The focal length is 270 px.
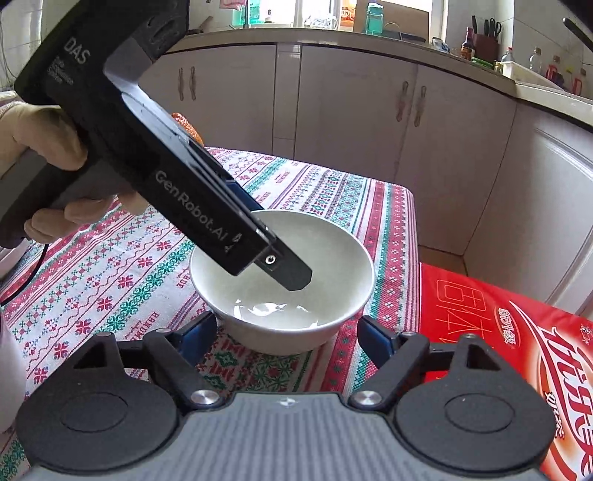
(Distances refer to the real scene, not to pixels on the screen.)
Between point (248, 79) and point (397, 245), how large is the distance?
2.892 ft

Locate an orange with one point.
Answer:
(189, 128)

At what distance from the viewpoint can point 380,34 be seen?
2.673 feet

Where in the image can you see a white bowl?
[282, 296]

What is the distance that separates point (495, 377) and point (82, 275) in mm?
298

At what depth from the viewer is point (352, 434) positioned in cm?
4.3

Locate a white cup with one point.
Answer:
[7,366]

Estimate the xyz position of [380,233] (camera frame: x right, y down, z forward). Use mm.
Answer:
(101, -22, 290)

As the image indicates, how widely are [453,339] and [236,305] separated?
7.08 inches

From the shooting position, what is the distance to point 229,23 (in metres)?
1.081

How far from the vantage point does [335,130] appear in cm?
88.4

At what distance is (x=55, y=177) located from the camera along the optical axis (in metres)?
0.101

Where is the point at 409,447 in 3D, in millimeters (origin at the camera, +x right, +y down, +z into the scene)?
(23, 37, 39)

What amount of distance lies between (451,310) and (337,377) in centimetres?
13.6

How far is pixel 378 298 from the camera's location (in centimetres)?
21.9

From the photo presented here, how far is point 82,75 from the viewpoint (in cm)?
6.7

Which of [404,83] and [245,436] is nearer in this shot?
[245,436]

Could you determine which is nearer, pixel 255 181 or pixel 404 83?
pixel 255 181

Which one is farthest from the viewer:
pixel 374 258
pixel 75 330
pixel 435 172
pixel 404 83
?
pixel 435 172

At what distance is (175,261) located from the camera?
238 mm
